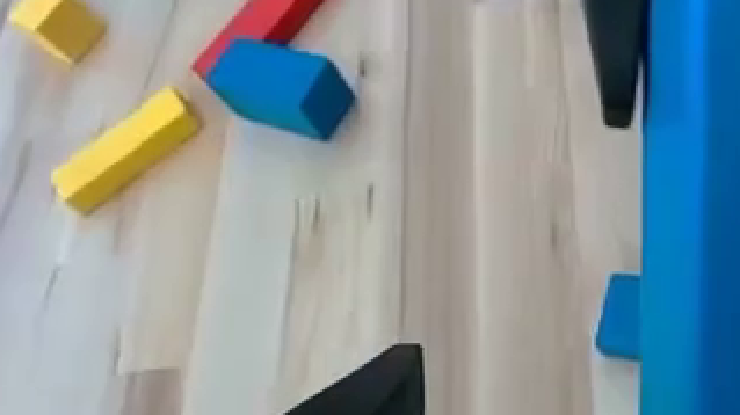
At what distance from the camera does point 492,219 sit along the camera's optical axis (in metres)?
0.320

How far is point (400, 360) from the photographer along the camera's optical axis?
0.100 m

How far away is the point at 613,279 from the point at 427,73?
154 millimetres

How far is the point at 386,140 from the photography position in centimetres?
36.5

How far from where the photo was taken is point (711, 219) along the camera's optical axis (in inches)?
3.08

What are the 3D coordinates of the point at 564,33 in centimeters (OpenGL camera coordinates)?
(9.4, 8.4, -35.5)

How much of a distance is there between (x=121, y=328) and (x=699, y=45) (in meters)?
0.335

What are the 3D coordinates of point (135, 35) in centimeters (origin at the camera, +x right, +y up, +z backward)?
(-13.3, 9.9, -48.0)

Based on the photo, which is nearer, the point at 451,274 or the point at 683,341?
the point at 683,341

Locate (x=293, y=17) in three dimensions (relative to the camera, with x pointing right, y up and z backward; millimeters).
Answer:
(-38, 100, -422)

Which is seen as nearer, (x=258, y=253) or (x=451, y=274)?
(x=451, y=274)

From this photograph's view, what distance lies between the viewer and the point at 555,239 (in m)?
0.303

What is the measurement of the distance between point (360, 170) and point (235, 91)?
0.072 m

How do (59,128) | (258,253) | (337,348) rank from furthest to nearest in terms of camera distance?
1. (59,128)
2. (258,253)
3. (337,348)

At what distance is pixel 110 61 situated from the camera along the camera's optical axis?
1.562 ft

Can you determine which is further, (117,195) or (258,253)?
(117,195)

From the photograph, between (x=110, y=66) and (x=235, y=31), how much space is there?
0.093m

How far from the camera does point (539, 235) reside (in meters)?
0.307

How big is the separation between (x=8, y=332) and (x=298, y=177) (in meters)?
0.160

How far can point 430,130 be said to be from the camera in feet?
1.173

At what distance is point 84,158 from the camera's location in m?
0.417

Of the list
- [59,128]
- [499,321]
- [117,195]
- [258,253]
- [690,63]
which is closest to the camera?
[690,63]

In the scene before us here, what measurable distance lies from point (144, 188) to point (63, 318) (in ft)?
0.242
